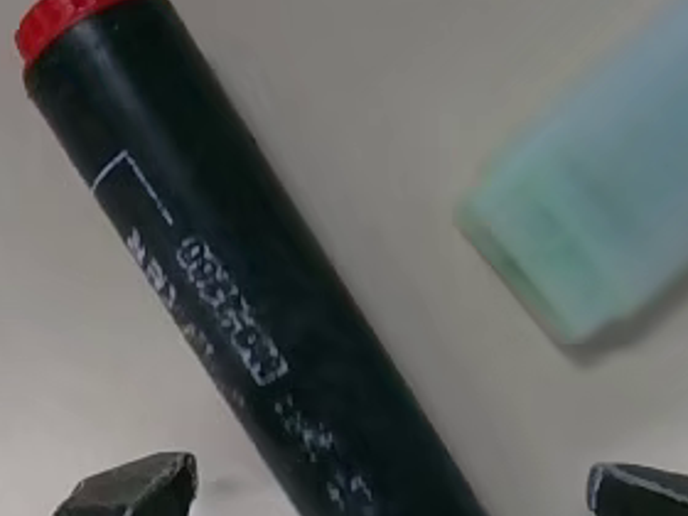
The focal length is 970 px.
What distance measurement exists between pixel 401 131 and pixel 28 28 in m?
0.04

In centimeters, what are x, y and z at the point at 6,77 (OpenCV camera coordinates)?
(-4.0, -2.1, 11.8)

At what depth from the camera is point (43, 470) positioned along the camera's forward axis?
11.3 cm

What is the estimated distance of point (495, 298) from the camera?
12.3 cm

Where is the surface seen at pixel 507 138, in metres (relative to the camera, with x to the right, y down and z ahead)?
(0.020, -0.015, 0.125)

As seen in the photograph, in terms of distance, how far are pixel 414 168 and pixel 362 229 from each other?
0.033 ft

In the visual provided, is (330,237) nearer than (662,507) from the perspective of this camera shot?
No

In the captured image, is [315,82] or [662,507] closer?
[662,507]

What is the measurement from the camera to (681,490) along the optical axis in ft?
0.29

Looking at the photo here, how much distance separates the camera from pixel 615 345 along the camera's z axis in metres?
0.12

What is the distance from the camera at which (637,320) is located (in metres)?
0.12

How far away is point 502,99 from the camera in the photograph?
125mm

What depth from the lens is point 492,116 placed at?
125 millimetres

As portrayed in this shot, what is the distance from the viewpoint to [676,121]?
0.12 meters

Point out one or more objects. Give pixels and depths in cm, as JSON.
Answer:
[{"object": "red marker", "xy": [310, 409], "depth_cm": 10.6}]

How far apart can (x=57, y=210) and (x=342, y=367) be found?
4.0 centimetres

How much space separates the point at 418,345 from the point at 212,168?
0.112 feet
